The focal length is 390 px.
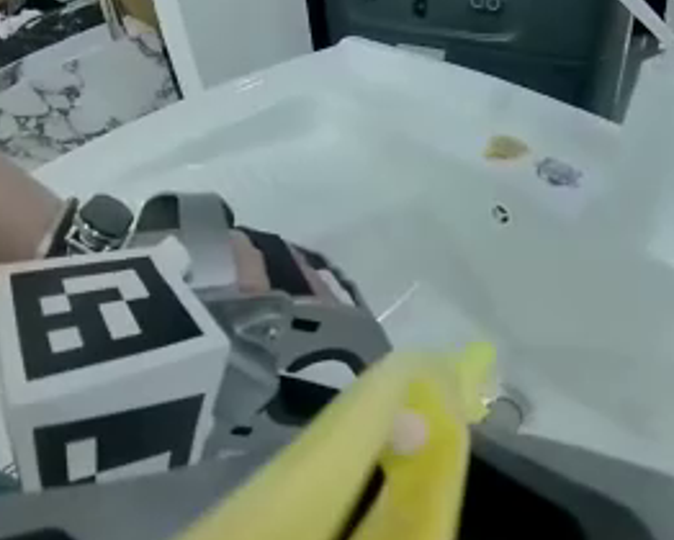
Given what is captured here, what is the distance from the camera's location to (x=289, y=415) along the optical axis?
19.9cm

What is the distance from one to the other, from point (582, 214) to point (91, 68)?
0.977 metres

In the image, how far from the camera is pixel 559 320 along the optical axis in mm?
297

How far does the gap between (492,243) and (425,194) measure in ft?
0.278

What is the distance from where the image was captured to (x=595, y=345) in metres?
0.274

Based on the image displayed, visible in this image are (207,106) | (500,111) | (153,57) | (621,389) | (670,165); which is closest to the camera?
(670,165)

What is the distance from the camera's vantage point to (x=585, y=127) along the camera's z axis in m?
0.281

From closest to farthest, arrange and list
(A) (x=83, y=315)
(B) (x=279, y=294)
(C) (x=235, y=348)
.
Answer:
(A) (x=83, y=315)
(C) (x=235, y=348)
(B) (x=279, y=294)

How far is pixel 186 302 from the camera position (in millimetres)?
131

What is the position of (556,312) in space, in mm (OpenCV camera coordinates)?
(186, 40, 296)

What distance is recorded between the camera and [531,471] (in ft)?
0.224

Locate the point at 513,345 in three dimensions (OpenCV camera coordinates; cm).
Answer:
(16.6, 7.7, 34.5)

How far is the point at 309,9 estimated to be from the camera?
71.3cm

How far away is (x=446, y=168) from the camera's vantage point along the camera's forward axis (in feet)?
1.092

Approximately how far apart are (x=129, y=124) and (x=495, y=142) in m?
0.388

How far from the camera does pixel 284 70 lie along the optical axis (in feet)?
1.526

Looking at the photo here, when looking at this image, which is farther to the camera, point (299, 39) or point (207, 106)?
point (299, 39)

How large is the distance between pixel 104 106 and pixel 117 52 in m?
0.123

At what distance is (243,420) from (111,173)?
1.122ft

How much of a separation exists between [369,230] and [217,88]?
0.258 metres

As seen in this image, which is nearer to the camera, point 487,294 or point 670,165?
point 670,165

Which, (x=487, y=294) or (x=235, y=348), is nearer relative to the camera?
(x=235, y=348)

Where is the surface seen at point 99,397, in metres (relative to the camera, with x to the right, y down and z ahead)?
(-0.062, 0.033, 0.096)
